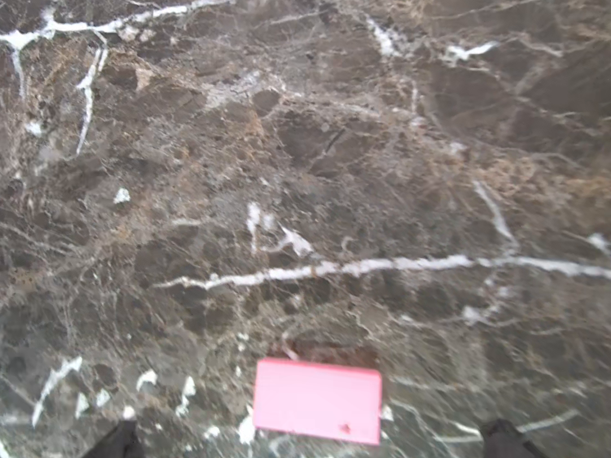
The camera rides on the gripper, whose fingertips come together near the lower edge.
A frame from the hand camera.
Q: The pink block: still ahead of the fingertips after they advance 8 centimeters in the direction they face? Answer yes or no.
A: No.
